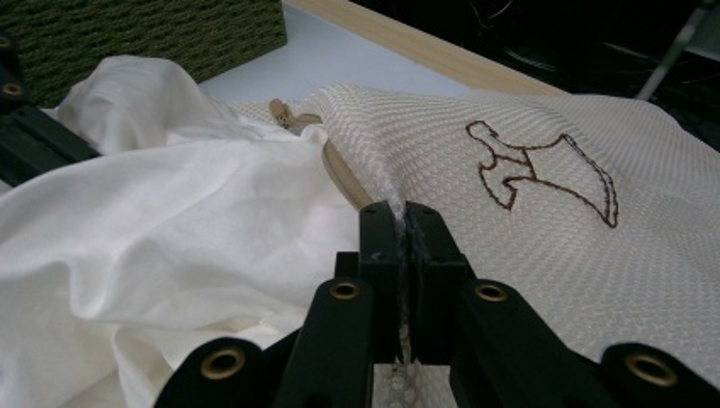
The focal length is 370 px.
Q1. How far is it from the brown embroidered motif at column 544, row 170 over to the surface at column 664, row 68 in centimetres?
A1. Approximately 140.8 cm.

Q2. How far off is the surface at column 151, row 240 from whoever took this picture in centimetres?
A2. Approximately 13.1 cm.

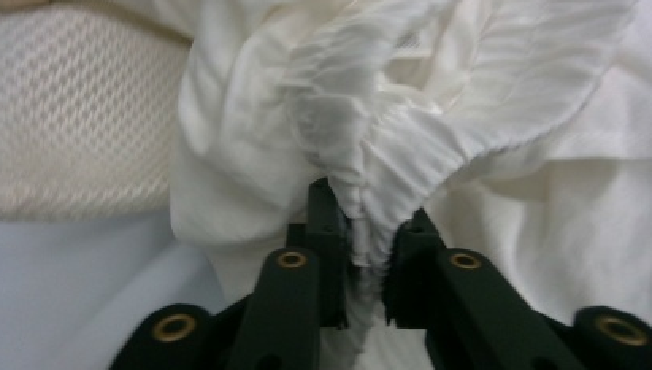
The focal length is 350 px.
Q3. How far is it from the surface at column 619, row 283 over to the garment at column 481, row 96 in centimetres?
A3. Approximately 11.0 cm.

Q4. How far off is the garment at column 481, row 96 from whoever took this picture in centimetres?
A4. Approximately 14.4 cm.

